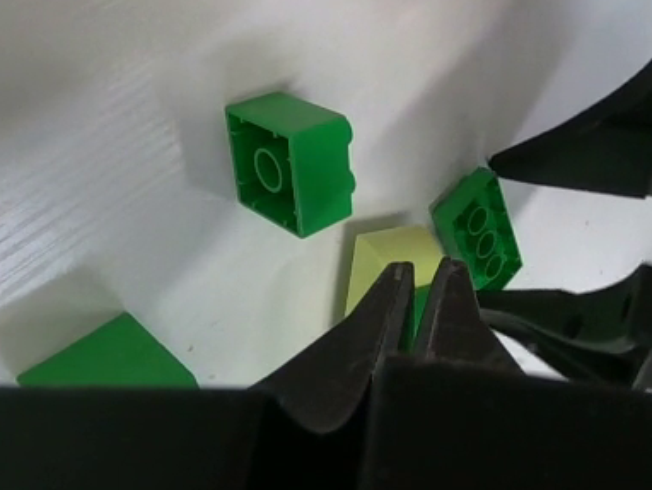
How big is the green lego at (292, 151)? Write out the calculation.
Actual size ≈ 4.2 cm
Opposite edges: (285, 94), (303, 237)
Apparent size = √((303 - 285)² + (237 - 94)²) = 144 px
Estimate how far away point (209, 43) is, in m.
0.181
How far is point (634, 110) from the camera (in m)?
0.233
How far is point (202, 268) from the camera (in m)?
0.203
